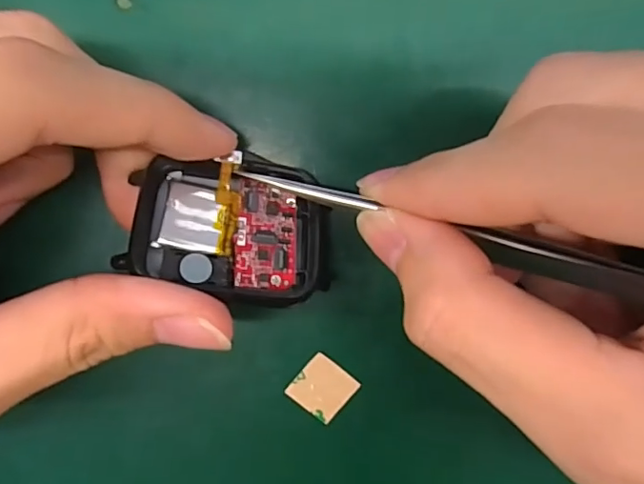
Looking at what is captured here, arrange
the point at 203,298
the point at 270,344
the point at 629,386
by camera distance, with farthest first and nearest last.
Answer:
the point at 270,344
the point at 203,298
the point at 629,386

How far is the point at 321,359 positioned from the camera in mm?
148

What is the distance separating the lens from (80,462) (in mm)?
154

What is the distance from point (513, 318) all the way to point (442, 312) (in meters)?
0.013

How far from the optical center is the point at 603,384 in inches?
3.63

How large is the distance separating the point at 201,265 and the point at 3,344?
1.63 inches

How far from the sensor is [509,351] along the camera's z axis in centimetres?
9.8

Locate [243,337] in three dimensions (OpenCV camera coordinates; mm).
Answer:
(-21, 26, 146)

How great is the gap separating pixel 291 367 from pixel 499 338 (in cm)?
6.6

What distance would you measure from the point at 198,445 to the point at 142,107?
95 mm

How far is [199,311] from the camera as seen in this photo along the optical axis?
0.112 meters

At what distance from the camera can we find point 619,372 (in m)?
0.093

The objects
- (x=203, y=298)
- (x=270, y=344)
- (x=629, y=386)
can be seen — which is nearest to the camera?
(x=629, y=386)

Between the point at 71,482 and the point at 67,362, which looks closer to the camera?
the point at 67,362

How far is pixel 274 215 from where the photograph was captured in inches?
5.27

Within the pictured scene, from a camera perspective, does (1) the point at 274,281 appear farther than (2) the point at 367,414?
No

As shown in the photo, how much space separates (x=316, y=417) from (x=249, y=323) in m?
0.033

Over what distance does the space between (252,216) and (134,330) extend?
0.128ft

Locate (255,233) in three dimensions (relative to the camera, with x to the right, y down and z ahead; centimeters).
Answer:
(-1.6, -0.2, 13.0)

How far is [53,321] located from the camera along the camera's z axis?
106 mm

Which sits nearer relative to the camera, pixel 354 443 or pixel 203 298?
pixel 203 298

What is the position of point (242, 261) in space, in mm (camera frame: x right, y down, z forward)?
(-19, 5, 126)

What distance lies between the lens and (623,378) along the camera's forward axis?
92 millimetres
